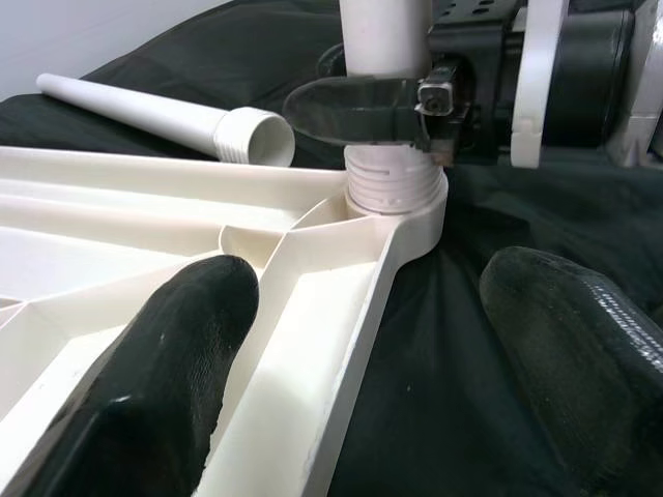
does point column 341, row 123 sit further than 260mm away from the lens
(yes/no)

no

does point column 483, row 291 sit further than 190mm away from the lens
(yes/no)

no

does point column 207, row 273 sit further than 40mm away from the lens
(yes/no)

yes

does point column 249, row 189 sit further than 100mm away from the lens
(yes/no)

yes

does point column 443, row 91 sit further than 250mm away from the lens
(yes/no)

no

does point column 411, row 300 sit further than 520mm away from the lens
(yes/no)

no

